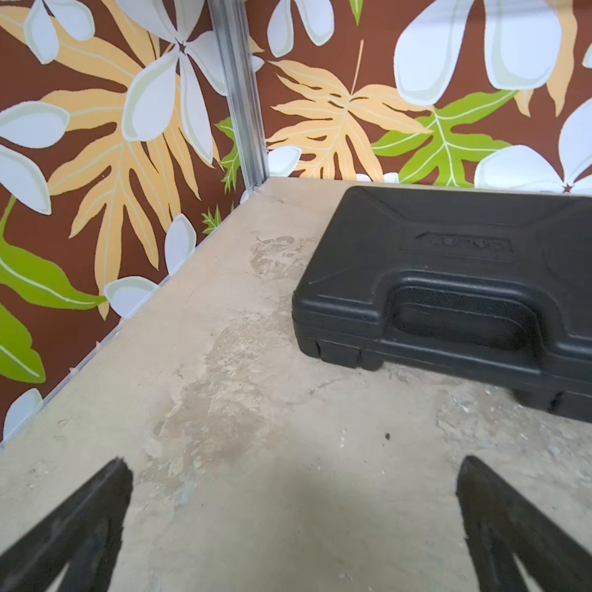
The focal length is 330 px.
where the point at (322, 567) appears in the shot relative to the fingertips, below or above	Below.
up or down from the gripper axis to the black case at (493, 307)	Down.
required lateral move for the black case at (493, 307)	Right.
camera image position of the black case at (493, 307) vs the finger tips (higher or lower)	Higher.
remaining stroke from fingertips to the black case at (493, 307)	13.5 centimetres.
